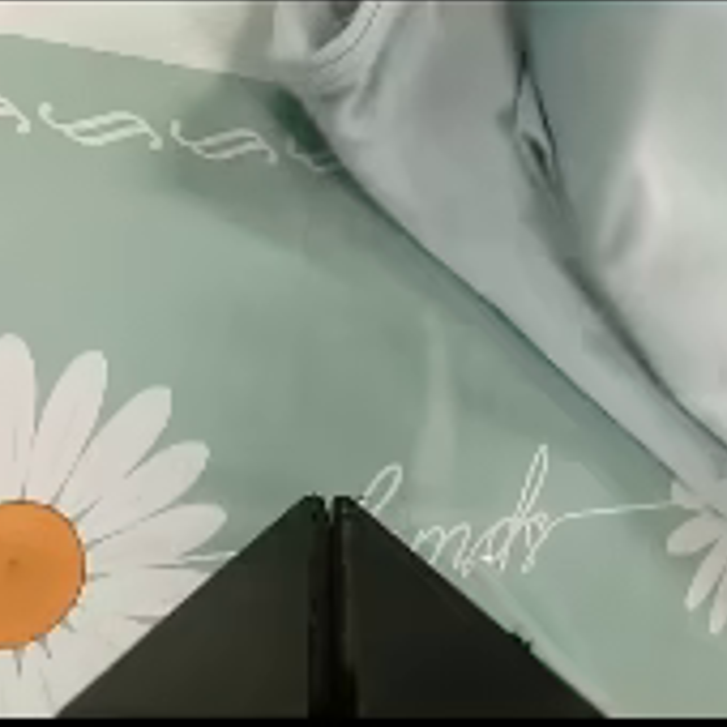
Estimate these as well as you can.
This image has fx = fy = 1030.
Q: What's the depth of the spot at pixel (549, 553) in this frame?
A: 36.5 cm
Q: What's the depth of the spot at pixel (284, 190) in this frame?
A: 29.2 cm
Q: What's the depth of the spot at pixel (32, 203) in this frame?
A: 25.2 cm
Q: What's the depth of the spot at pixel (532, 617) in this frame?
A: 36.3 cm
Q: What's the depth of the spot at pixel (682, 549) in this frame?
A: 40.9 cm
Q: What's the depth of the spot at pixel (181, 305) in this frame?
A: 27.7 cm
